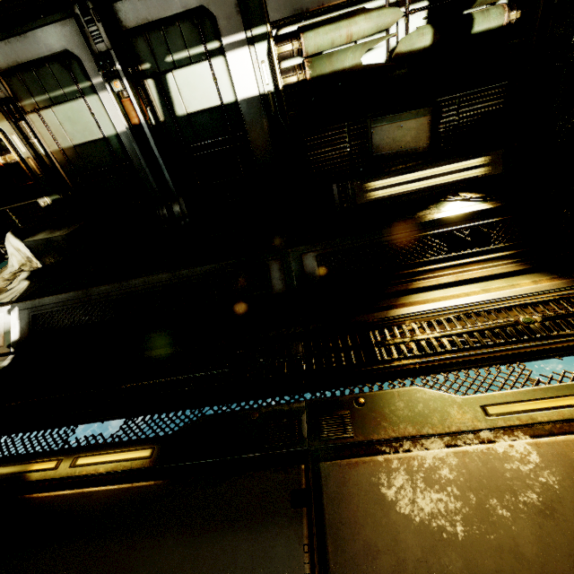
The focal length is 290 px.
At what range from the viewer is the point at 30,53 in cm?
359

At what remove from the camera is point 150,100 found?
388 cm

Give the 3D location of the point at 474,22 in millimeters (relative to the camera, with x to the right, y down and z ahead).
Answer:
(2259, -3176, 3451)

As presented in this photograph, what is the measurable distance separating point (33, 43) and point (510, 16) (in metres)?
5.81

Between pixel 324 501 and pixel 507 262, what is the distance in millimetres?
2715

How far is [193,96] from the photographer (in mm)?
3889

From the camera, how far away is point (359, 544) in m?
1.43

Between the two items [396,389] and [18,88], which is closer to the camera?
[396,389]

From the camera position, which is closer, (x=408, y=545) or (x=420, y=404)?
(x=408, y=545)

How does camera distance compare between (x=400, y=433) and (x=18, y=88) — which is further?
(x=18, y=88)

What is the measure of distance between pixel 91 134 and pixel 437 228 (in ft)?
15.7

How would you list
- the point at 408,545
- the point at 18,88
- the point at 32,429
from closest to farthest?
the point at 408,545, the point at 32,429, the point at 18,88

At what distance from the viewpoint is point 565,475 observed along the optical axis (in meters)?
1.47

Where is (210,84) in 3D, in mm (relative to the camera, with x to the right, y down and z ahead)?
(-1019, -2688, 3814)

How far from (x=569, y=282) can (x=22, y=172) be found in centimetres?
725

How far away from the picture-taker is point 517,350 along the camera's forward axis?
6.70 ft

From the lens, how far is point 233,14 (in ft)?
11.2

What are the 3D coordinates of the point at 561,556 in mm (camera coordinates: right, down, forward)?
(1204, 1180, 1257)

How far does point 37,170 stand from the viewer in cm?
440

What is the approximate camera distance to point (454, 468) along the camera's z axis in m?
1.60

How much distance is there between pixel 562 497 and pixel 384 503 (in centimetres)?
85

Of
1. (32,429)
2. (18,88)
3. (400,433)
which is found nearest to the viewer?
(400,433)

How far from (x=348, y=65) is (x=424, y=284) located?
117 inches
